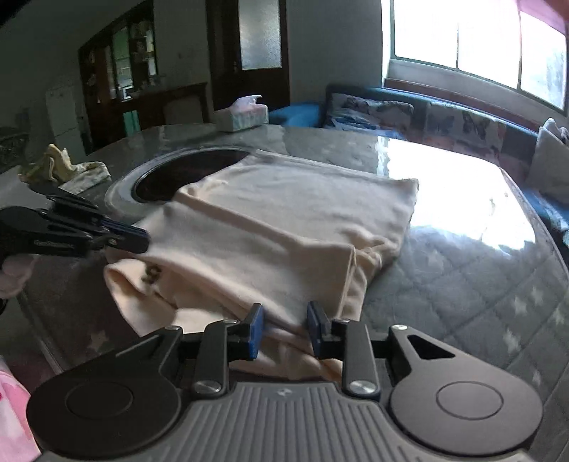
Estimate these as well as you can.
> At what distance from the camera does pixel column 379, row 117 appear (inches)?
62.0 inches
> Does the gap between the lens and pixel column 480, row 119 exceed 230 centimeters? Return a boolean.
False
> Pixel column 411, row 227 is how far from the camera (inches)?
10.7 inches
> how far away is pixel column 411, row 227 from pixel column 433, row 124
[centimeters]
166.3 centimeters
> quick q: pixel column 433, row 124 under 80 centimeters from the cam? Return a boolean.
False
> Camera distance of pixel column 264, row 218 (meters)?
0.284 meters
